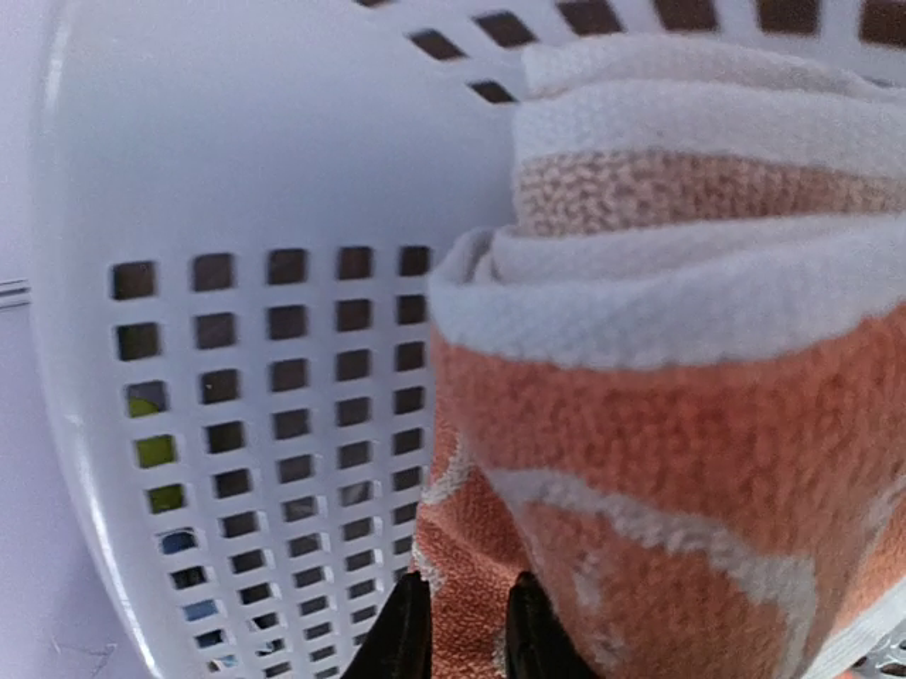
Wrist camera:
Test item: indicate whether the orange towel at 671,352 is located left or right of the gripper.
It's right for the orange towel at 671,352.
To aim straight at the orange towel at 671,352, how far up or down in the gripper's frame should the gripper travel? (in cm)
Shift 6.3 centimeters up to line up.
